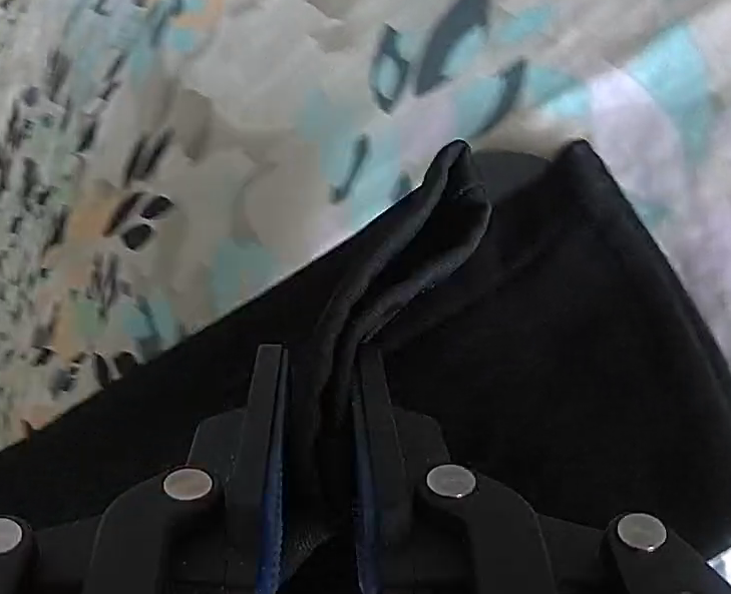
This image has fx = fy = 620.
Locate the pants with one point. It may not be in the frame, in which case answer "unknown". 556,318
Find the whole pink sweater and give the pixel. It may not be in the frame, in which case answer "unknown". unknown
